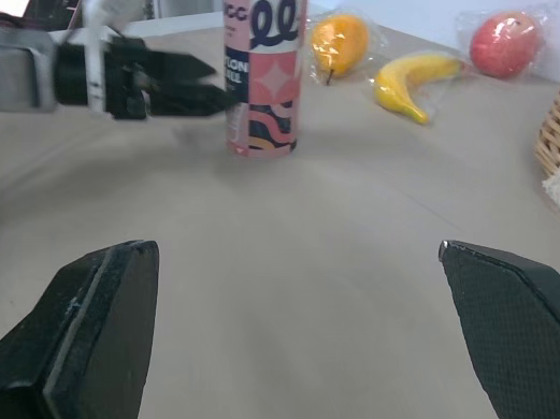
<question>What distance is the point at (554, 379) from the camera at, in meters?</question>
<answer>0.066 meters.</answer>
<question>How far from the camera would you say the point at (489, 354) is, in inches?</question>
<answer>3.3 inches.</answer>
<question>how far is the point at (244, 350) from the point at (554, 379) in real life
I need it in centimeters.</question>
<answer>16.7 centimeters.</answer>
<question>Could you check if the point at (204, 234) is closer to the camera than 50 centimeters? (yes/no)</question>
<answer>Yes.</answer>
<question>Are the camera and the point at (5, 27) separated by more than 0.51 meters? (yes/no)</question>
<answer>No.</answer>
